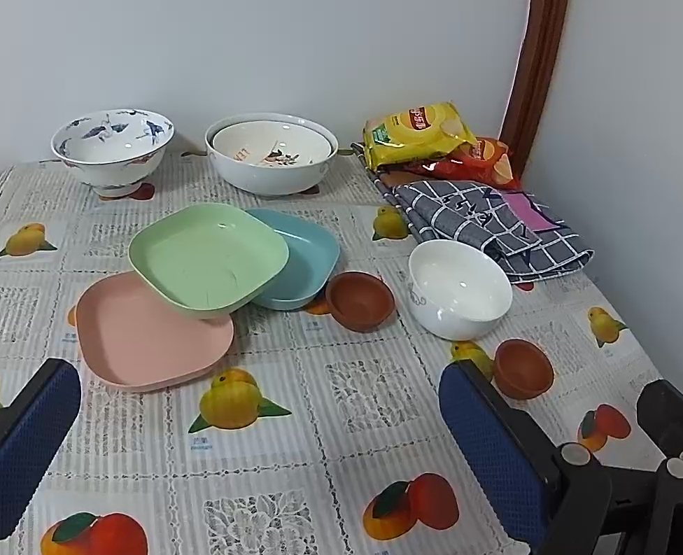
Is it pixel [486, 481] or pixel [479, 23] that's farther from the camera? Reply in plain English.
Pixel [479, 23].
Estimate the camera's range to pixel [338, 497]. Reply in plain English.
It's about 31 cm away.
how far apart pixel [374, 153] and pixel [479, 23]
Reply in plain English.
Around 35 cm, point to point.
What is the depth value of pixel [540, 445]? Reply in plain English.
I'd say 8 cm.
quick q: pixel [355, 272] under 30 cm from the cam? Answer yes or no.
no
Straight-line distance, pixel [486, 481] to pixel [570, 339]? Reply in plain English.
Somewhere around 47 cm.
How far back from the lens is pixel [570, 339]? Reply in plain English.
49 cm, roughly.
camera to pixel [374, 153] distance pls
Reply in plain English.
The depth is 66 cm.
